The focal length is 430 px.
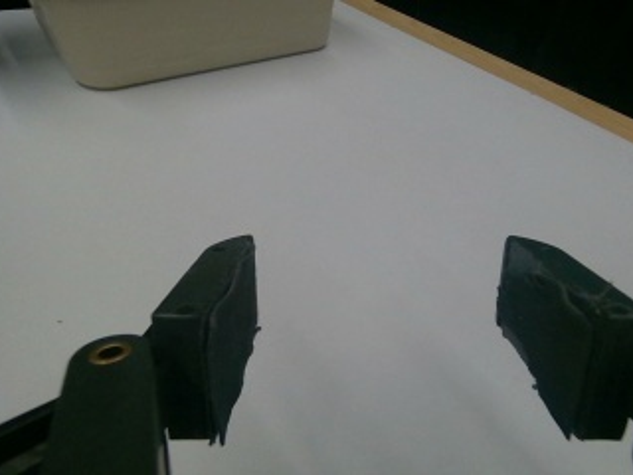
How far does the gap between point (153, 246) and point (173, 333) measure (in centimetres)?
18.2

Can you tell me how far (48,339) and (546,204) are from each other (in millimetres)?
295

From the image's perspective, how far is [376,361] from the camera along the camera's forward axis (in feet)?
0.634

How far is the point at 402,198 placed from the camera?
27.8 centimetres

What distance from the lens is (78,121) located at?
1.064 ft

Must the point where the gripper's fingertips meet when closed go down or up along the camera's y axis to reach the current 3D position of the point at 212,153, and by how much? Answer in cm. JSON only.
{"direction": "up", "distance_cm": 6.7}

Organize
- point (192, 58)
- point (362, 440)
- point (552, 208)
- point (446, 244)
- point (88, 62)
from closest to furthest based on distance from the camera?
1. point (362, 440)
2. point (446, 244)
3. point (552, 208)
4. point (88, 62)
5. point (192, 58)

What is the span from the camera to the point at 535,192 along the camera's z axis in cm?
29.1

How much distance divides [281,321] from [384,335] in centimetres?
5.0

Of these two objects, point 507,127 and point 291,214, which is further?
point 507,127

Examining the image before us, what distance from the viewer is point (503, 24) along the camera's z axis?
4.488 feet

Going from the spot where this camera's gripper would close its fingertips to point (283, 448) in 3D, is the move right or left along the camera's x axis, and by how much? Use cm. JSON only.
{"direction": "left", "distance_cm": 2.8}

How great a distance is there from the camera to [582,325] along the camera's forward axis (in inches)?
2.68

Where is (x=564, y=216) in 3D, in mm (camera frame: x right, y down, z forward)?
(164, -14, 273)

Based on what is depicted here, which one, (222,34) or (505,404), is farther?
(222,34)

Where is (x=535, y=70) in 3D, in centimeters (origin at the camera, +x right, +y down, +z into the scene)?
(74.0, -56.6, 140.7)

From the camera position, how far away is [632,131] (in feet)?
1.334

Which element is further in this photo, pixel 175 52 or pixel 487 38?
pixel 487 38

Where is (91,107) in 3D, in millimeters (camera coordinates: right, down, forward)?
(-172, -100, 340)

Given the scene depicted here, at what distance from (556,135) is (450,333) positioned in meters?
0.240

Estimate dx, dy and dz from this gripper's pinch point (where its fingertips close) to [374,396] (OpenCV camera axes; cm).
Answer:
(1.0, 5.9, 6.9)

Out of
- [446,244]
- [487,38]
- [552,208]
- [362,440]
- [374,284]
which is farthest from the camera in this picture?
[487,38]

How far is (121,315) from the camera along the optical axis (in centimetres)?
20.5

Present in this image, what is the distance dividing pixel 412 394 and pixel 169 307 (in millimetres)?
140

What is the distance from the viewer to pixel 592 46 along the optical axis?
151.1 cm

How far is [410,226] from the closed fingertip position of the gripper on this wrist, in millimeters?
154

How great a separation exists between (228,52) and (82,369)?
37.9 cm
